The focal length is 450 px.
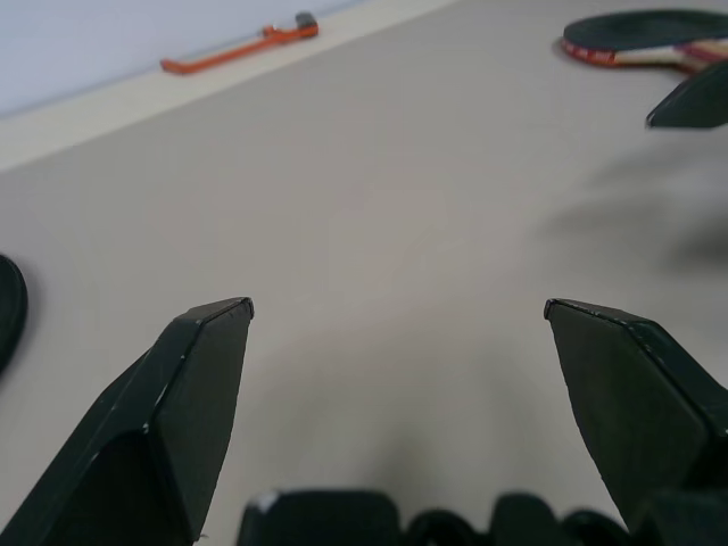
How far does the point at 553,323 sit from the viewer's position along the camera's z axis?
0.339ft

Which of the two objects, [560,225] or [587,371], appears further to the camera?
[560,225]

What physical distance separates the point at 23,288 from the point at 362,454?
0.684 ft

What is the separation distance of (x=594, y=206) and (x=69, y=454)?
0.784 ft

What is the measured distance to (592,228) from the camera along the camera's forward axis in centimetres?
21.6

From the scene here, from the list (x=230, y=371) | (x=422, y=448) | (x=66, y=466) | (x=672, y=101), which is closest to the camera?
(x=66, y=466)

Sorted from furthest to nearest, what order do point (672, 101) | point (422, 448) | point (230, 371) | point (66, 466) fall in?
point (672, 101) → point (422, 448) → point (230, 371) → point (66, 466)

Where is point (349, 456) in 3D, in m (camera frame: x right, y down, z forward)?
(-0.004, 0.053, 0.130)

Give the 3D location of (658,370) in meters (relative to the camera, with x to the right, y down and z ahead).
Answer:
(0.044, 0.014, 0.066)

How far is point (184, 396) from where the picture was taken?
0.211ft

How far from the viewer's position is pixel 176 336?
0.237 ft

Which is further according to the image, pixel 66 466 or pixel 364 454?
pixel 364 454

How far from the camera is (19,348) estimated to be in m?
0.203

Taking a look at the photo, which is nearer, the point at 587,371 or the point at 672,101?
the point at 587,371

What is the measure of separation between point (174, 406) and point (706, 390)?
0.074m

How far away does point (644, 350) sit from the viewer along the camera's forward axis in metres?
0.069

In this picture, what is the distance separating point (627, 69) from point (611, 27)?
0.093m

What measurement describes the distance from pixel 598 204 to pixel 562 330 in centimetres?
16.1

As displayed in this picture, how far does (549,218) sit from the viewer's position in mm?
226

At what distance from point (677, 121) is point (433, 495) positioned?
182 millimetres

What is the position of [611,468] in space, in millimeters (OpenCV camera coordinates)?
(43, 34, 77)

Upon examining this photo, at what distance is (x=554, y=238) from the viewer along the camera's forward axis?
0.213 m

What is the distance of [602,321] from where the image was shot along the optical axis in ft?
0.265
